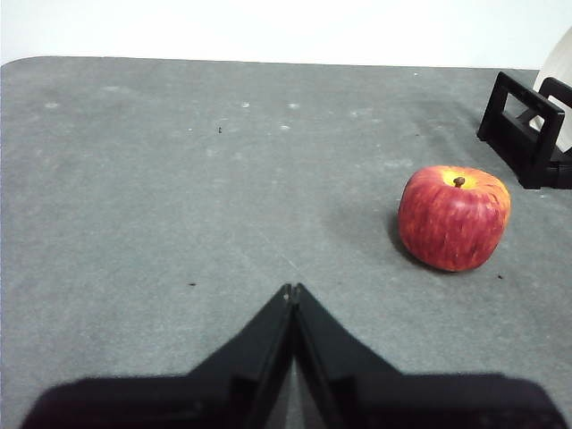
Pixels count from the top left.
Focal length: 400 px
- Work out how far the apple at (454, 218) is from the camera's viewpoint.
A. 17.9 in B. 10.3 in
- B
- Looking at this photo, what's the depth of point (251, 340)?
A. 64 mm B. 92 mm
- B
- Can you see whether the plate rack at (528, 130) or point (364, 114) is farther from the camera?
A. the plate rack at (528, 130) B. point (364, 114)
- B
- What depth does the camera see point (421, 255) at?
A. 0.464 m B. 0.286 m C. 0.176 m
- B
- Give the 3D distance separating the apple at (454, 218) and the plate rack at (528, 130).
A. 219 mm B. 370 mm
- A
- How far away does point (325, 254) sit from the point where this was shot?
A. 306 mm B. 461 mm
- A
